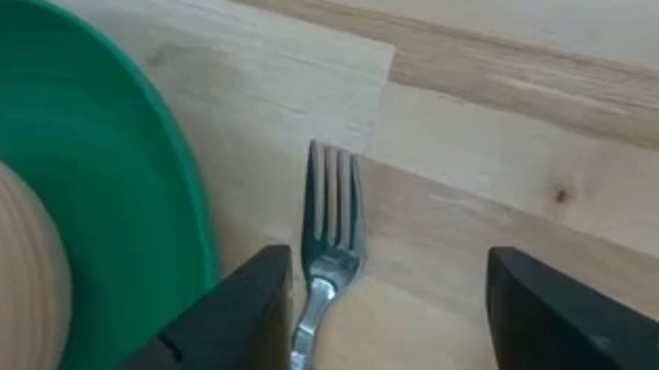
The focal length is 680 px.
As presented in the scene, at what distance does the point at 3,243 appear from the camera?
25.3cm

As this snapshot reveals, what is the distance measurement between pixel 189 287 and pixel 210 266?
0.040 meters

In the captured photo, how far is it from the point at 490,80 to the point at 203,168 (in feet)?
0.417

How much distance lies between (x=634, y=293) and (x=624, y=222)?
24mm

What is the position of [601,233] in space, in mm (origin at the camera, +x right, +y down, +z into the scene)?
(93, 16, 231)

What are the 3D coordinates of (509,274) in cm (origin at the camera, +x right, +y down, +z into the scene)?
(2.5, 1.3, 9.6)

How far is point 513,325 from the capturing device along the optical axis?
95mm

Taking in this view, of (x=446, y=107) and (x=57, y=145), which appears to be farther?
(x=57, y=145)

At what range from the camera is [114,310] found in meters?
0.314

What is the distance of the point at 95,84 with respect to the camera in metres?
0.305

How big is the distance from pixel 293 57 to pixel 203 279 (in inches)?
3.73

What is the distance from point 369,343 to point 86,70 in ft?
0.557

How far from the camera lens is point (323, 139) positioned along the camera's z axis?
0.272 metres

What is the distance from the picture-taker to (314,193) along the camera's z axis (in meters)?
0.273

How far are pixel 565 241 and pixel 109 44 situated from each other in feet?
0.616

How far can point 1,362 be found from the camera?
25.1cm

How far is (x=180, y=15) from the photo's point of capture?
0.297 meters

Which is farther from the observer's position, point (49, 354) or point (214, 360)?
point (49, 354)

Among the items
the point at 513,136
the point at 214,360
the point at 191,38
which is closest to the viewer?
the point at 214,360

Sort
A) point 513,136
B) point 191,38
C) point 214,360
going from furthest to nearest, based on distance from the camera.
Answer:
1. point 191,38
2. point 513,136
3. point 214,360

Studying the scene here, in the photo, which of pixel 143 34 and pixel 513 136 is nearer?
pixel 513 136

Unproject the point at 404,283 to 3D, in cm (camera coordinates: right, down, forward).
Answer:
(2.9, 3.7, 26.1)

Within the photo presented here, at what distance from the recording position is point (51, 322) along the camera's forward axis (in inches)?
10.84
